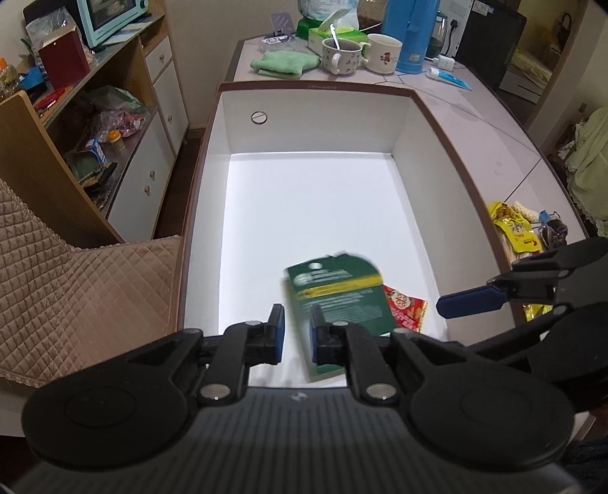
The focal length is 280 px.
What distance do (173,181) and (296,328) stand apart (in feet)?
4.030

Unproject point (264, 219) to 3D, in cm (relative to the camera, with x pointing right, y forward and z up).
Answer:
(-4.0, 32.7, 2.6)

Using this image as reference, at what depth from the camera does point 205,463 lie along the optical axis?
0.122 feet

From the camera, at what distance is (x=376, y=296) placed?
26.0cm

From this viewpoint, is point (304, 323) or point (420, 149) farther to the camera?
point (420, 149)

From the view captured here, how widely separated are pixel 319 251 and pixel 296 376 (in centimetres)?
13.5

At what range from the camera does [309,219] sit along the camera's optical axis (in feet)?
1.086

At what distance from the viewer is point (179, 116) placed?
1.227 meters

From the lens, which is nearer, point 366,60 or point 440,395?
point 440,395

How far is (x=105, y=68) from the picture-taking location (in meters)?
0.723

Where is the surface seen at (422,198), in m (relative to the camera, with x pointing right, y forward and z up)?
(0.151, 0.319, 0.053)

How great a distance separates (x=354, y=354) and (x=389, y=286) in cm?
23.0

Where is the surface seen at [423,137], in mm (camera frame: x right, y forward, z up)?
(148, 299, 124)

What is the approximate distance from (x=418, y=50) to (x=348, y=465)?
75.5 centimetres

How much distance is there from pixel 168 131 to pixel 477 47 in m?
1.367

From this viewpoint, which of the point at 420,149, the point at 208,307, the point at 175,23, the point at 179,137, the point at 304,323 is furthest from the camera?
the point at 179,137

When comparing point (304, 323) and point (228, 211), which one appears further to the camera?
point (228, 211)

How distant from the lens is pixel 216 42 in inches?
39.98

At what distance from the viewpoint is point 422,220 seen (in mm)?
323

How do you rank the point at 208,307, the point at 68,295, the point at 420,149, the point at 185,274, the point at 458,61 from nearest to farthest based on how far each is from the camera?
the point at 185,274 < the point at 208,307 < the point at 420,149 < the point at 68,295 < the point at 458,61

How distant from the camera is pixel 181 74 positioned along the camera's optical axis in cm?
113.1

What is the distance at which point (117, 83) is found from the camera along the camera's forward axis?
0.798 meters

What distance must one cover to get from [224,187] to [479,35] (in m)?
1.127
